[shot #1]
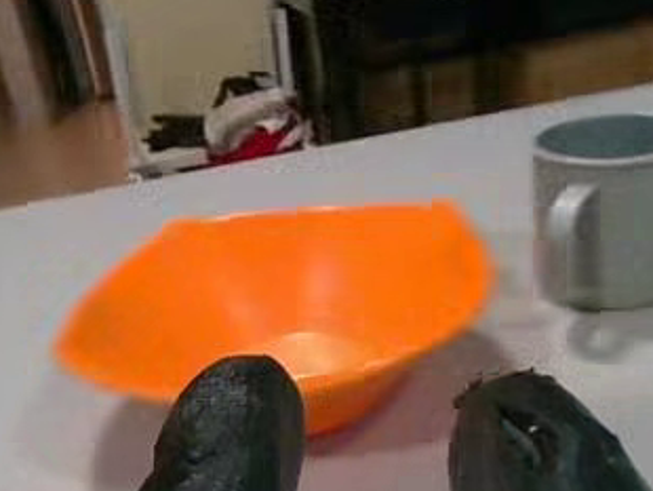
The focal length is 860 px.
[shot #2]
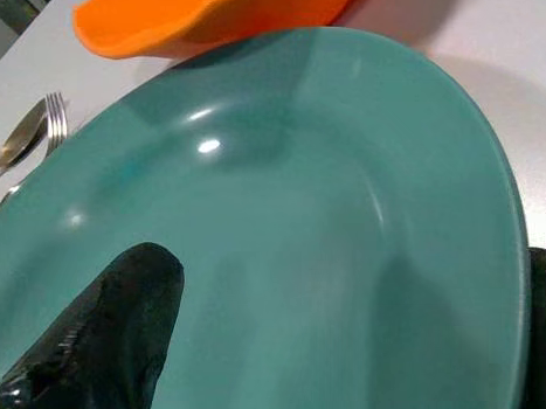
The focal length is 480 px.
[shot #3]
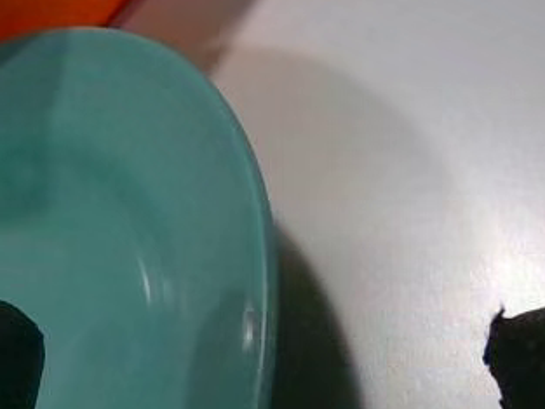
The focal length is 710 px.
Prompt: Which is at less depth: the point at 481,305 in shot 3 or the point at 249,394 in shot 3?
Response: point at 249,394 in shot 3

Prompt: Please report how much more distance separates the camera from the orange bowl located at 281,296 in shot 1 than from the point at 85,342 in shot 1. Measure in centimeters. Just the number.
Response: 7.2

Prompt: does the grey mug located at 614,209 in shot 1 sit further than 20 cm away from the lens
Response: Yes.

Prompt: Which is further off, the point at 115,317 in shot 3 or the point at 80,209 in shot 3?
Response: point at 80,209 in shot 3

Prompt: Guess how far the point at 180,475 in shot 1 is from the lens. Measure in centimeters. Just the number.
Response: 7.1

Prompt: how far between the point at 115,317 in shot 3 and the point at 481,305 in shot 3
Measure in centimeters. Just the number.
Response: 7.4

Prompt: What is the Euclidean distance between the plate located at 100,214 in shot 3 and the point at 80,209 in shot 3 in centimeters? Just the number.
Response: 0.8

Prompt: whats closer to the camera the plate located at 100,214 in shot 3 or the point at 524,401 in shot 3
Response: point at 524,401 in shot 3

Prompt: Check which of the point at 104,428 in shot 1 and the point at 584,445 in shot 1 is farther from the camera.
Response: point at 104,428 in shot 1

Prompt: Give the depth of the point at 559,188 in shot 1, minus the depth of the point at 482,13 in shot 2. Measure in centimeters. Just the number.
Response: 22.3

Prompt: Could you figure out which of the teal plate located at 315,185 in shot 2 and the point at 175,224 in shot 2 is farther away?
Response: point at 175,224 in shot 2

